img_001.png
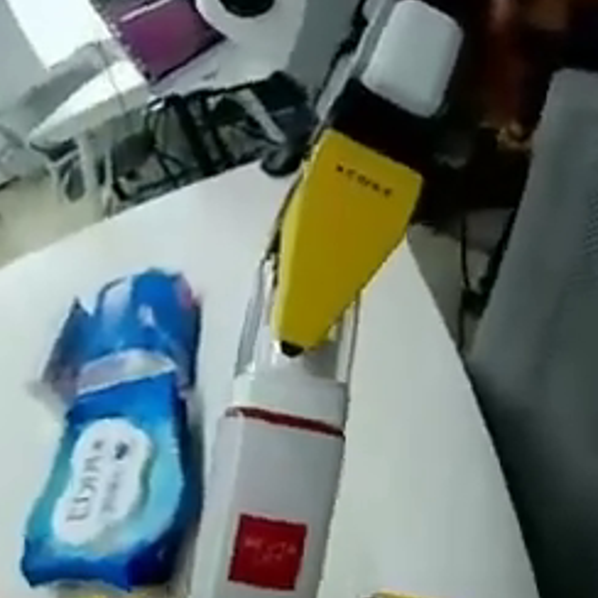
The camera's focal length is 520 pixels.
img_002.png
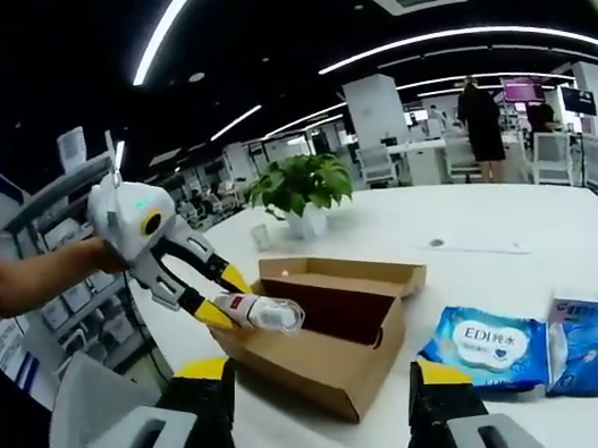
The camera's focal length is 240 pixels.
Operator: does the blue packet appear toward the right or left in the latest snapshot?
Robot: Right.
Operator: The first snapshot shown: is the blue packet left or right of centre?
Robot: Left.
